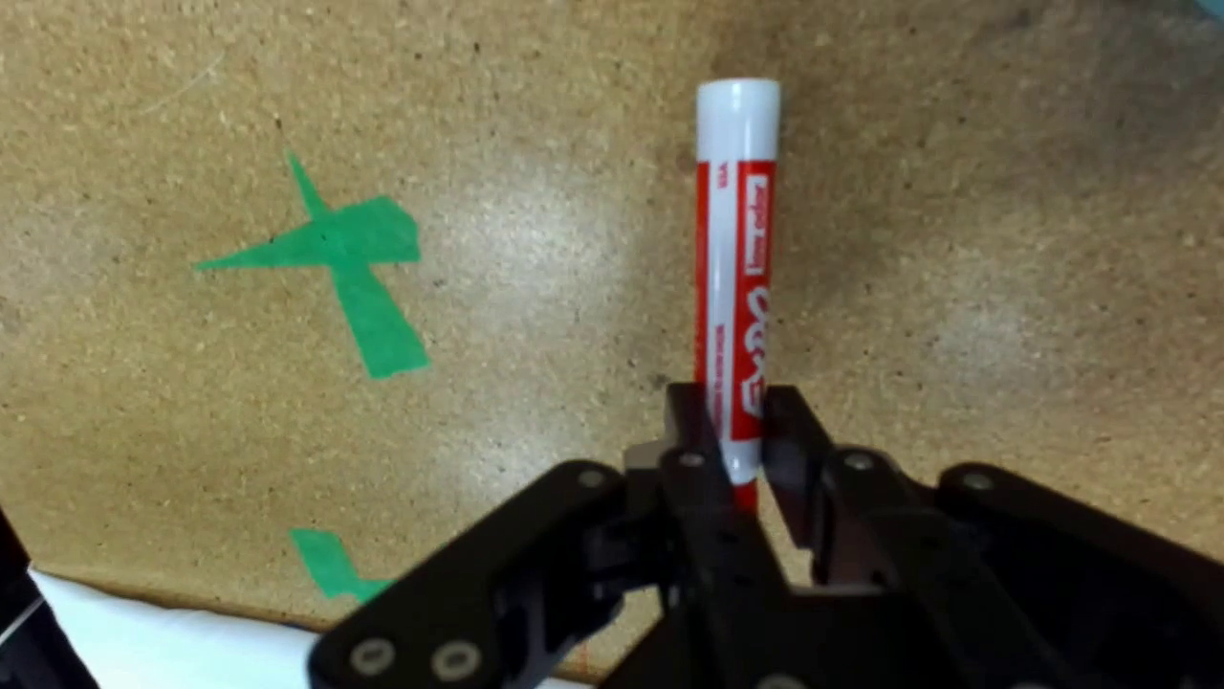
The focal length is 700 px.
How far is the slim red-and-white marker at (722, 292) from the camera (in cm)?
15.3
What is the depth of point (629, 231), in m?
0.187
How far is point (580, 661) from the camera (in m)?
0.313
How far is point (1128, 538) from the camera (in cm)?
10.5
